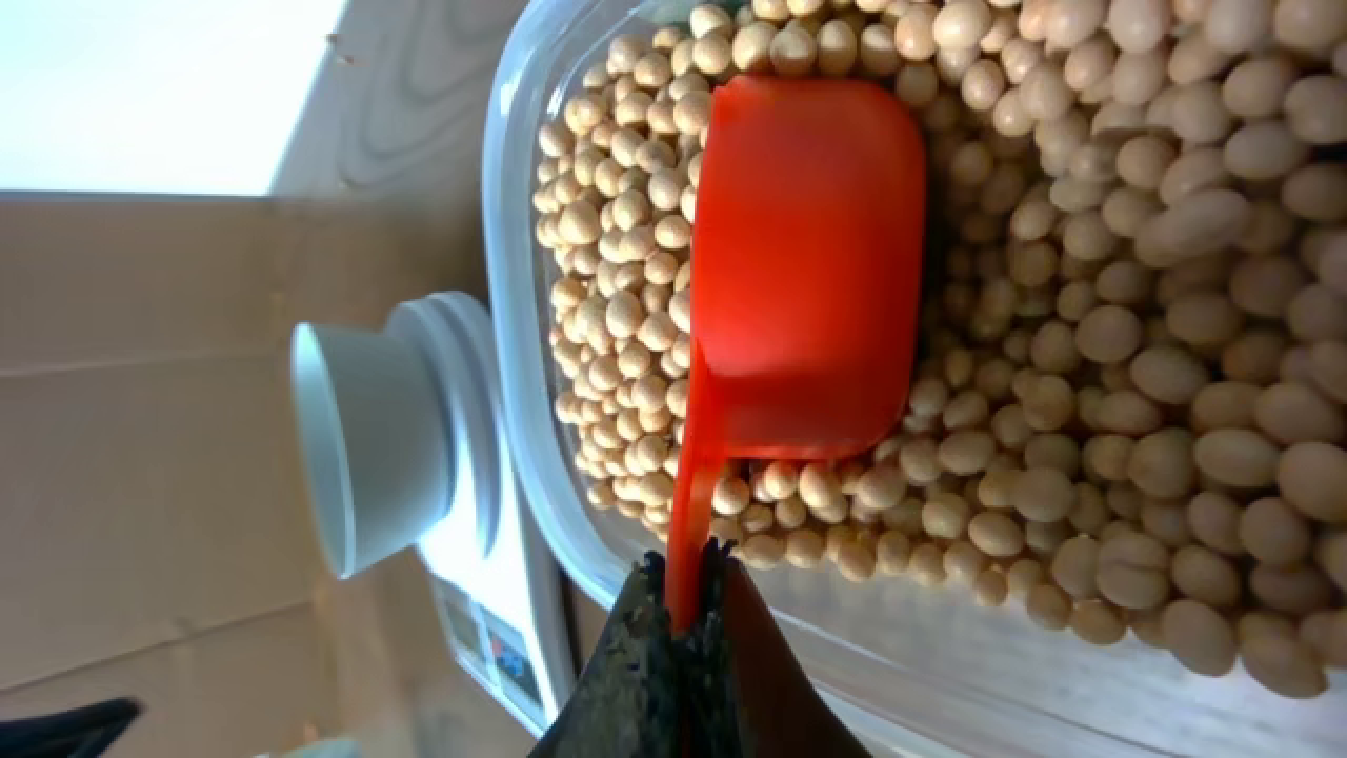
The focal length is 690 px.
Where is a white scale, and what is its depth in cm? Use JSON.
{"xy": [485, 550], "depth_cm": 31.4}
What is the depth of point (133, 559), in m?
0.901
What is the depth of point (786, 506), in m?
0.114
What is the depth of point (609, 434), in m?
0.142
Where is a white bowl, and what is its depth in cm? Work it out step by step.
Location: (367, 401)
Edges: (355, 330), (393, 552)
Size in the image = √((393 − 355)² + (552 − 330)²) = 225 px
True size ≈ 9.8 cm
Distance = focal length × true size / size in the image = 690 × 9.8 / 225 = 30.1 cm
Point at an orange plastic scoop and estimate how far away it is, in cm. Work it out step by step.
Location: (811, 190)
Edges: (692, 349), (910, 367)
Size in the image = √((910 − 692)² + (367 − 349)²) = 219 px
True size ≈ 3.0 cm
Distance = focal length × true size / size in the image = 690 × 3.0 / 219 = 9.5 cm
